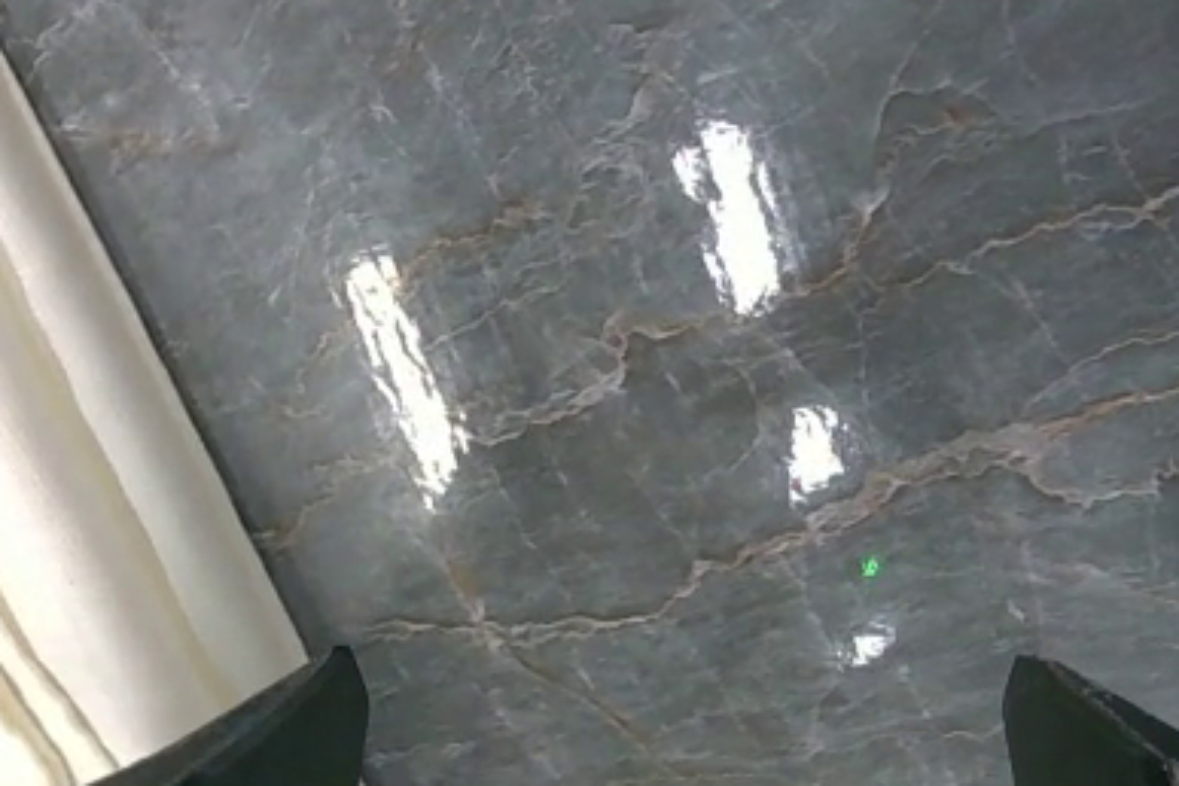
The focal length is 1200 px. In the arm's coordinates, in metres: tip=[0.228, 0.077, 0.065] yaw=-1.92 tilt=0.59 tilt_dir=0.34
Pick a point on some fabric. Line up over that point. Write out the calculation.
Fabric: at (4, 589)
Where the gripper would land: (815, 518)
Error right in the picture ≈ -0.199 m
Error up in the picture ≈ -0.051 m
Picture right, in the arm's axes = (cos(yaw), sin(yaw)) = (cos(-1.92), sin(-1.92)) = (-0.342, -0.940)
Picture up, in the arm's axes = (-sin(yaw), cos(yaw)) = (0.940, -0.342)
Move = error right × picture right + error up × picture up = -0.199 × (-0.342, -0.940) + (-0.051) × (0.940, -0.342) = (0.020, 0.205) m
Goal = tip + move = (0.228, 0.077) + (0.020, 0.205) = (0.248, 0.282) m
Length of the move = √(0.020² + 0.205²) = 0.206 m
Already lined up (within 0.02 m)? 0.206 ≥ 0.02, so no
